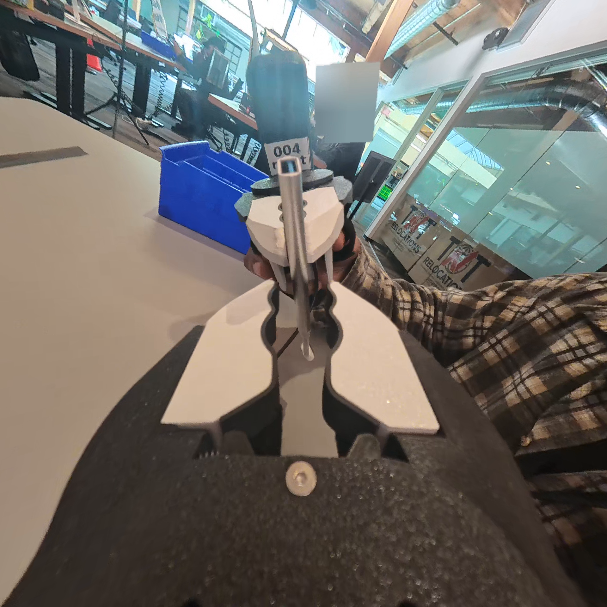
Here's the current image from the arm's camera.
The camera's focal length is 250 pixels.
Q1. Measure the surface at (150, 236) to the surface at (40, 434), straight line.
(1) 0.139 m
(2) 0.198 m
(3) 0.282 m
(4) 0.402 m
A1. (3) 0.282 m

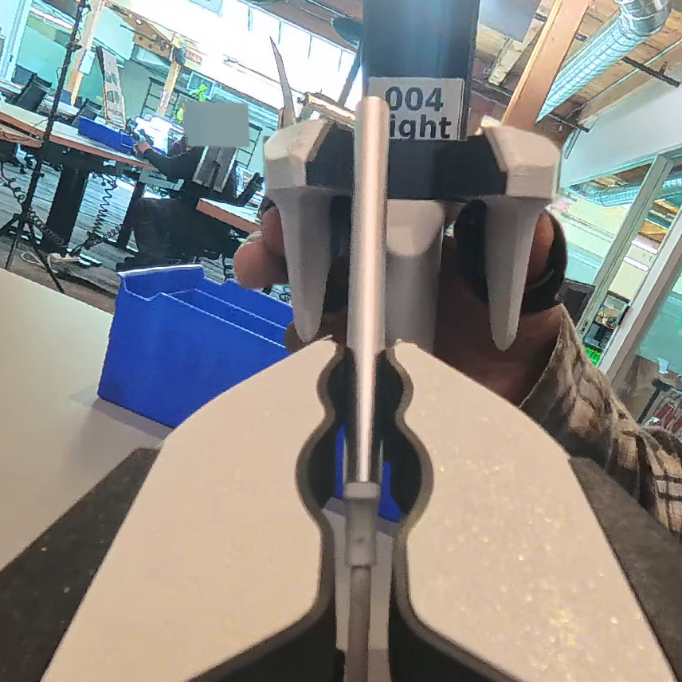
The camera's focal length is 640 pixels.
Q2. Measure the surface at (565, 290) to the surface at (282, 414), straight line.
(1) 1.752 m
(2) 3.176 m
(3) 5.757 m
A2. (1) 1.752 m

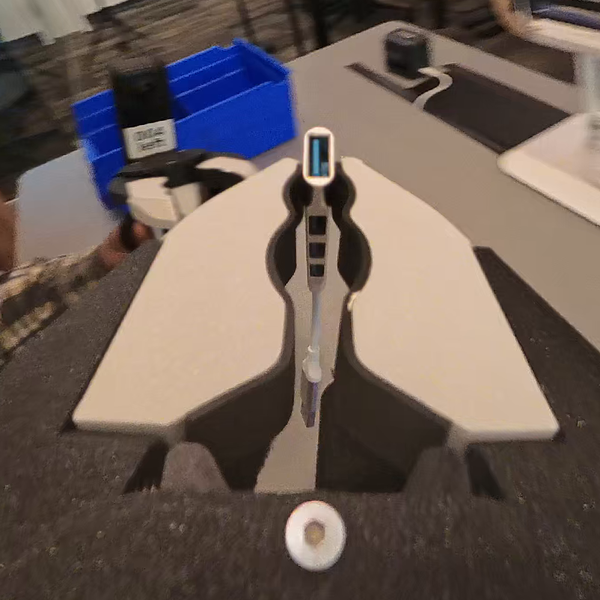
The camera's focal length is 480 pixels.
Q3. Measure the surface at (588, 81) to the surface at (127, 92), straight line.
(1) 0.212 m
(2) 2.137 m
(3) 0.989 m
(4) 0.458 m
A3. (4) 0.458 m

